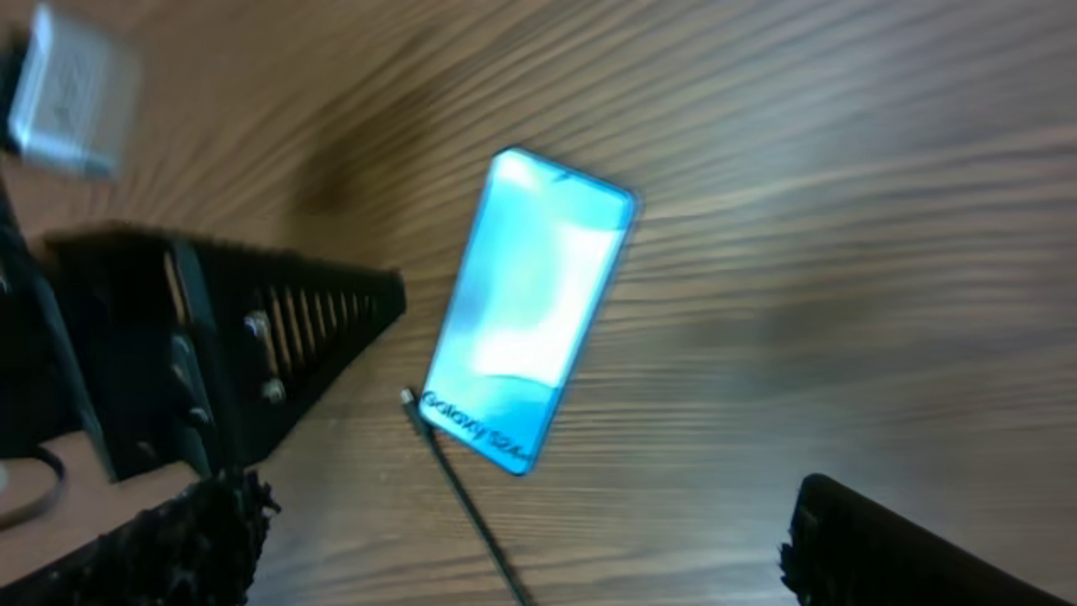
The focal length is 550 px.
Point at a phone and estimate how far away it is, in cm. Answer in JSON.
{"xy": [556, 212], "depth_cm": 25.7}
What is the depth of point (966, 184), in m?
0.196
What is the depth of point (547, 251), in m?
0.262
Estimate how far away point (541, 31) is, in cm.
25.5
